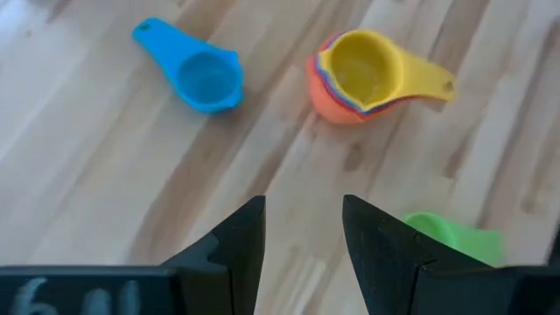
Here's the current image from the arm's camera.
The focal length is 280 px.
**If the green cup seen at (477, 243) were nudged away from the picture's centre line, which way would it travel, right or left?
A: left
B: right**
B

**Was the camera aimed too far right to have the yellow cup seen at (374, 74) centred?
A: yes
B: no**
B

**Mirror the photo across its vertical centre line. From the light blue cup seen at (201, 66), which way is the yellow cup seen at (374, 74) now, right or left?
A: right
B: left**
B

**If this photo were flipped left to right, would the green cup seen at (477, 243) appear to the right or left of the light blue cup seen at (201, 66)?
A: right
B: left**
B

